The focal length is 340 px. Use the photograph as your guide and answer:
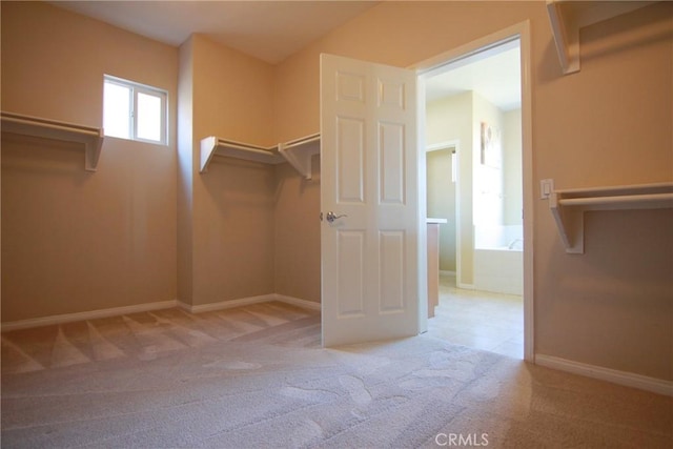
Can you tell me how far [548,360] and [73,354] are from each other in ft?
9.93

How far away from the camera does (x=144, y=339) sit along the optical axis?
2.57m

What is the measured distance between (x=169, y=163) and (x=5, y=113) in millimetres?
1298

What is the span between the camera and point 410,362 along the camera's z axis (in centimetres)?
210

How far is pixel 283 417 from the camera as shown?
1.48 m

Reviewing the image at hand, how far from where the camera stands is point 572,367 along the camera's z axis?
1.93 metres

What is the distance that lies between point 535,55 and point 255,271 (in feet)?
10.6

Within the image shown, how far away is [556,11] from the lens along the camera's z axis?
1729 mm

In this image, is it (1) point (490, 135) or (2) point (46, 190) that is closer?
(2) point (46, 190)

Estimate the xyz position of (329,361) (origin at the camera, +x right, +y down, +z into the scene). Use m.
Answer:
(-0.04, 0.86, 2.12)

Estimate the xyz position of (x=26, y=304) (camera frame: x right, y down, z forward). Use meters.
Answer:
(-2.59, 0.67, 2.82)

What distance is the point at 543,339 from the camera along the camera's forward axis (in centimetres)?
205

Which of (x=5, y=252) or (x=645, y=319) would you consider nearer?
(x=645, y=319)

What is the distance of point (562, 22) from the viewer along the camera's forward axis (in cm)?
182

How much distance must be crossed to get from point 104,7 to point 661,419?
4.68m

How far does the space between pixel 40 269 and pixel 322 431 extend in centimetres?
293

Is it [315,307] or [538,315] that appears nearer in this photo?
[538,315]

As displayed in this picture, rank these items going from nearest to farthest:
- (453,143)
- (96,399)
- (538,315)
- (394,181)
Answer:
(96,399) → (538,315) → (394,181) → (453,143)

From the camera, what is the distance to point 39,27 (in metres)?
2.88

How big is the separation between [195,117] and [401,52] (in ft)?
6.88

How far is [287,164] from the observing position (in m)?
3.87

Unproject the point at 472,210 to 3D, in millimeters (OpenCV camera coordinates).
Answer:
(1946, -195, 4824)

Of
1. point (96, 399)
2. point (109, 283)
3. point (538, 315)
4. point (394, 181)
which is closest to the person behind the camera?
point (96, 399)
